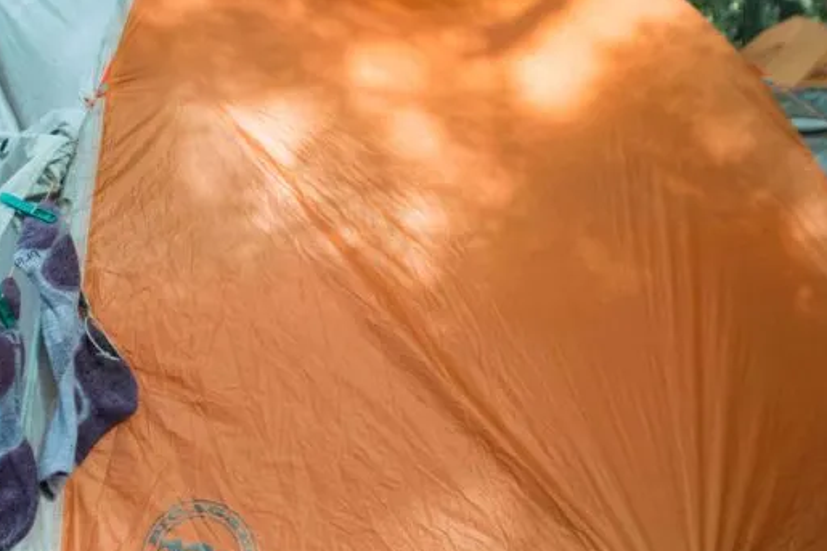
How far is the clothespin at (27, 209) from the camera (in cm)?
238.7
